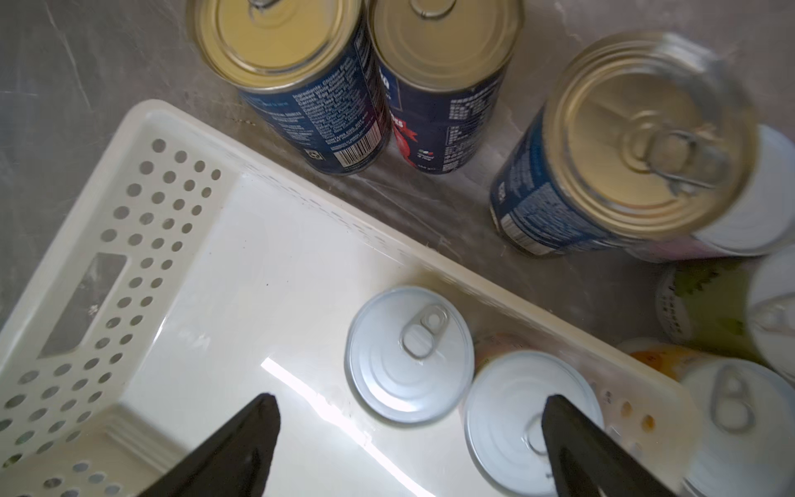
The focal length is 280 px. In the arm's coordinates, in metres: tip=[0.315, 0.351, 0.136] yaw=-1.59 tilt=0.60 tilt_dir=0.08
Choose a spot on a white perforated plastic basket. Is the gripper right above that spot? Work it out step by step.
White perforated plastic basket: pixel (208, 273)
Spot straight below the gripper: (414, 360)
Offset right in the picture ≈ -0.177 m
Offset up in the picture ≈ 0.049 m
Picture right, in the arm's axes = (cos(yaw), sin(yaw)) = (cos(-1.59), sin(-1.59)) = (-0.019, -1.000)
Picture up, in the arm's axes = (-sin(yaw), cos(yaw)) = (1.000, -0.019)
Move = offset right × picture right + offset up × picture up = -0.177 × (-0.019, -1.000) + 0.049 × (1.000, -0.019) = (0.052, 0.176) m
New position = tip + move = (0.315, 0.351) + (0.052, 0.176) = (0.367, 0.527) m
Length of the move = √(0.052² + 0.176²) = 0.184 m
Lined up (within 0.02 m)? 0.184 ≥ 0.02, so no
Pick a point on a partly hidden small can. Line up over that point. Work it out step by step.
Partly hidden small can: pixel (443, 44)
Spot straight below the gripper: (414, 360)
Offset right in the picture ≈ 0.014 m
Offset up in the picture ≈ 0.145 m
Picture right, in the arm's axes = (cos(yaw), sin(yaw)) = (cos(-1.59), sin(-1.59)) = (-0.019, -1.000)
Picture up, in the arm's axes = (-sin(yaw), cos(yaw)) = (1.000, -0.019)
Move = offset right × picture right + offset up × picture up = 0.014 × (-0.019, -1.000) + 0.145 × (1.000, -0.019) = (0.145, -0.017) m
New position = tip + move = (0.315, 0.351) + (0.145, -0.017) = (0.460, 0.334) m
Length of the move = √(0.145² + (-0.017)²) = 0.146 m
Lined up before the move (within 0.02 m)? 0.146 ≥ 0.02, so no
